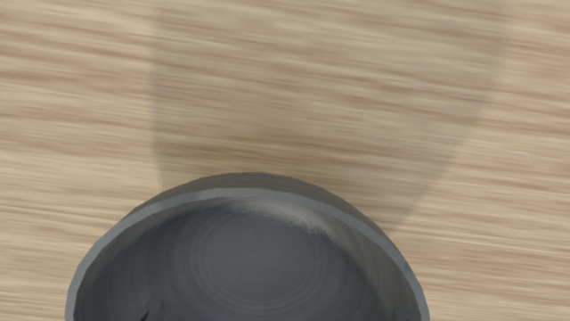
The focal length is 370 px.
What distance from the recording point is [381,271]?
0.153m

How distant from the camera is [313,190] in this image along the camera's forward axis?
119 mm

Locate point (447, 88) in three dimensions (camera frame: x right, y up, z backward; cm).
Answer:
(6.7, 2.9, -15.1)

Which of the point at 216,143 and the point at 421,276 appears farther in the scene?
the point at 421,276

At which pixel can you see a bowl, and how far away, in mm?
(245,258), 180 mm

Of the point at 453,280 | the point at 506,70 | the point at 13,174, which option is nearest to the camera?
the point at 506,70

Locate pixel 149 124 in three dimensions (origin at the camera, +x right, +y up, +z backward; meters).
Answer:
(-0.059, 0.016, -0.159)

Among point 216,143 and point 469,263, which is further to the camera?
point 469,263

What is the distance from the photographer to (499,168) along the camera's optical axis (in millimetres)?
165

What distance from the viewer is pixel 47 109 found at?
157 mm

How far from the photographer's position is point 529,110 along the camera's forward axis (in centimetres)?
15.4

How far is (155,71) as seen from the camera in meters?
0.150

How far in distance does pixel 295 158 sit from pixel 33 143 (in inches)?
4.56

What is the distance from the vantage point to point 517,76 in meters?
0.149

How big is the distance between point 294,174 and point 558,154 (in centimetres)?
11.7

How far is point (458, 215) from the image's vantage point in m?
0.174

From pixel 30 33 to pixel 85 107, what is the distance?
0.034 metres

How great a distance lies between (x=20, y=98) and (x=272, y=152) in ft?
0.356
